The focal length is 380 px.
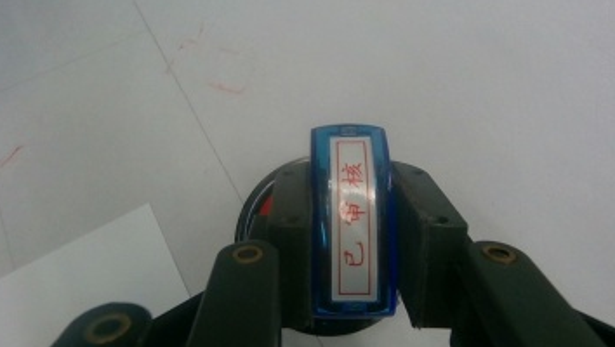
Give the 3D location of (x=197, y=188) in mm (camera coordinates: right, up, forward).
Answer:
(-48, -6, 165)

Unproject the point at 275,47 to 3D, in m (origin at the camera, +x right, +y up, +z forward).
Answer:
(-0.017, 0.065, 0.196)

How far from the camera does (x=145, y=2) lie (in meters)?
0.21

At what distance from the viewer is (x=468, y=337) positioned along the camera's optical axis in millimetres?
68

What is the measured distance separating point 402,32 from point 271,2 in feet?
0.24

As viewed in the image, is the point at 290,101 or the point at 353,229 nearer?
the point at 353,229

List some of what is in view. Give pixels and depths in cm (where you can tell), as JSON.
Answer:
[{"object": "blue stamp", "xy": [351, 217], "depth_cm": 8.1}, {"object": "black case", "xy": [254, 214]}]

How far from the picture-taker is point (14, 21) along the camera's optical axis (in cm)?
20.8

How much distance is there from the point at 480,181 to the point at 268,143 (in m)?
0.10

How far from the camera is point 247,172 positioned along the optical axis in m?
0.17

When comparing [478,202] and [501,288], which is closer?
[501,288]

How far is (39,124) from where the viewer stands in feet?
0.59

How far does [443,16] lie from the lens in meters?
0.20

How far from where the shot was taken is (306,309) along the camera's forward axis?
7.5 centimetres

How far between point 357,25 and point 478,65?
0.217ft

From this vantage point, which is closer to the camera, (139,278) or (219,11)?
(139,278)

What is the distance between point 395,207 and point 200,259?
0.10 m

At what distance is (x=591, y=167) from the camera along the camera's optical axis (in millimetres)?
164
